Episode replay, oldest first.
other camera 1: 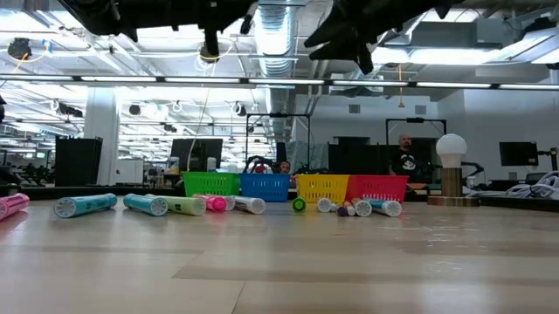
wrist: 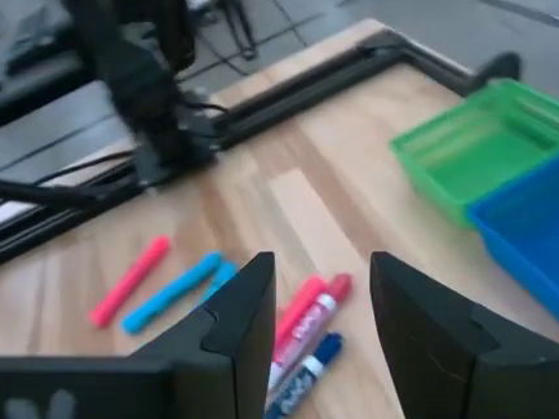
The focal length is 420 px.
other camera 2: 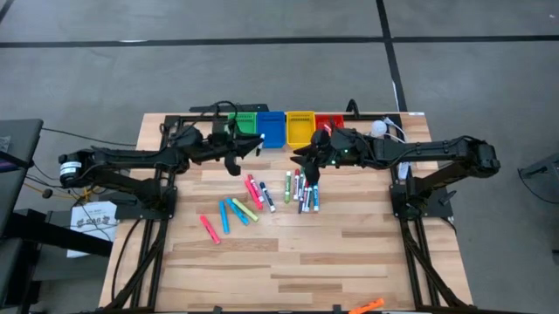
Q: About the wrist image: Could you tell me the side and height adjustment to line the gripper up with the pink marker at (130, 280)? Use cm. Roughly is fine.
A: left 18, down 20
